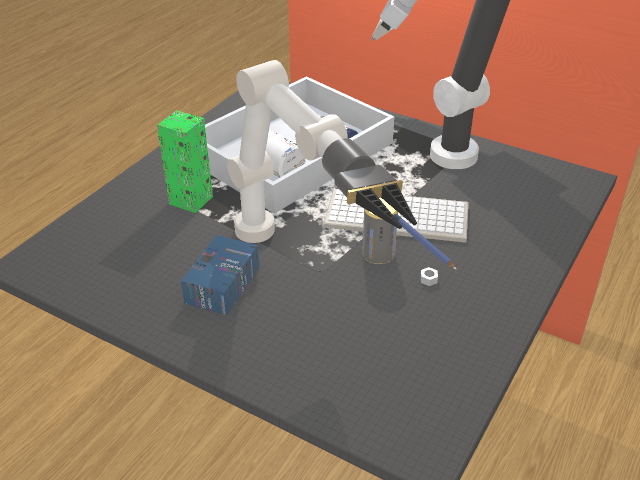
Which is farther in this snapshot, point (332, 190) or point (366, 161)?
point (332, 190)

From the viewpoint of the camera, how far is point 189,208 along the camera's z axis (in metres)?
1.70

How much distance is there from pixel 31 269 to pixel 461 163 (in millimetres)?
973

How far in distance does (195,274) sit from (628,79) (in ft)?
3.72

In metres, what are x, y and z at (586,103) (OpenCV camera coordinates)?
(0.663, -0.339, 1.933)

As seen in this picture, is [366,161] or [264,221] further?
[264,221]

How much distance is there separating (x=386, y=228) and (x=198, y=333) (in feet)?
1.34

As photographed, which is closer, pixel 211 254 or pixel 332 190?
pixel 211 254

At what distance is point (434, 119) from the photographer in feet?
7.20

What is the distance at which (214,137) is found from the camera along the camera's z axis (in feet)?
6.15

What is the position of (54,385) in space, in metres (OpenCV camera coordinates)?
(-0.771, 0.423, 2.258)

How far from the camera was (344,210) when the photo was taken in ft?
5.50

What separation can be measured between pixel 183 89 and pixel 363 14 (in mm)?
1706

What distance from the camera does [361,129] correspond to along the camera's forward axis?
196.3 cm

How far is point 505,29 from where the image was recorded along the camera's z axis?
6.354ft

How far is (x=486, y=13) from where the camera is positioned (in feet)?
5.14

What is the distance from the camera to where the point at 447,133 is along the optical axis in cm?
180.3
